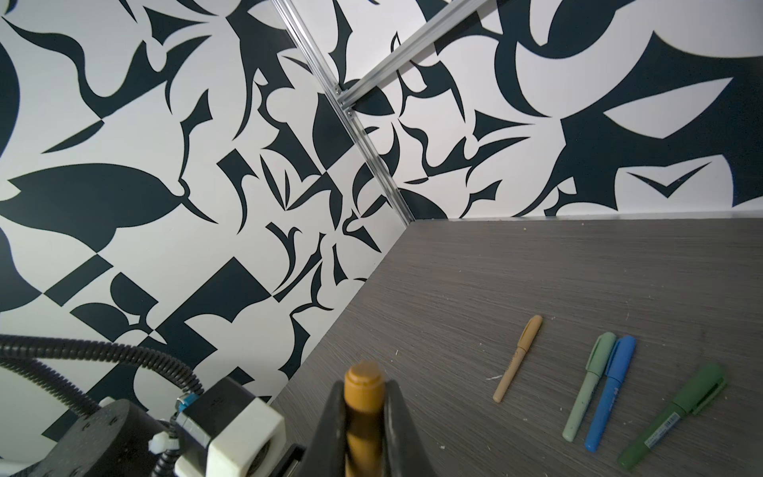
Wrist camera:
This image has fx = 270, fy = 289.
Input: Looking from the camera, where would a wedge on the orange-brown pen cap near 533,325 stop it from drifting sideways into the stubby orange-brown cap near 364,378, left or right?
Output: Left.
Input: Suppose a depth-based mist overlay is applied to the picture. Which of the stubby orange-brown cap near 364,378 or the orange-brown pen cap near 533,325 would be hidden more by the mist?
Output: The orange-brown pen cap.
